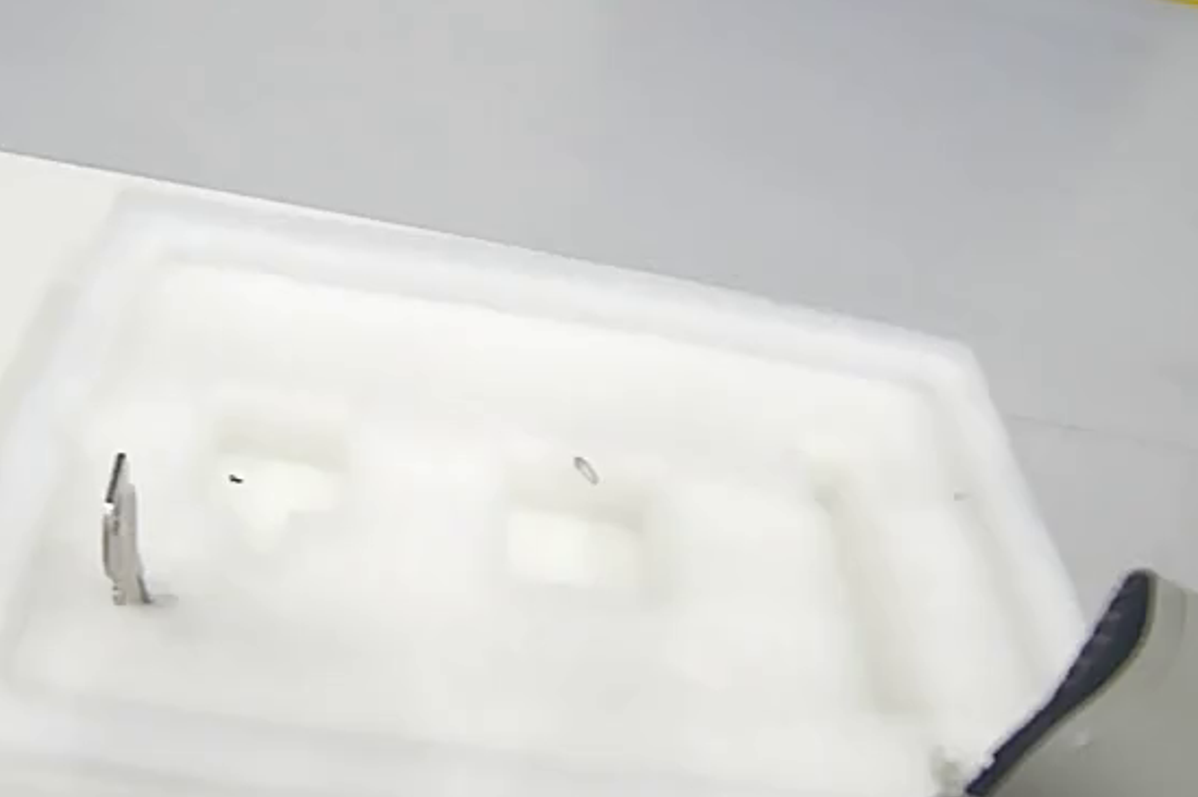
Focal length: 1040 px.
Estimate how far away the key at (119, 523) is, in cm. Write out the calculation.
Actual span ≈ 3.4 cm
Edge pixels: (111, 470), (132, 606)
Apparent span = sqrt((132 - 111)^2 + (606 - 470)^2) = 138 px
Distance from the camera = focal length * actual span / apparent span = 1040 * 3.4 / 138 = 25.6 cm
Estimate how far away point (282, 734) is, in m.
0.228
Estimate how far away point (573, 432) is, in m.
0.307
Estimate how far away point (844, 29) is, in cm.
237.2
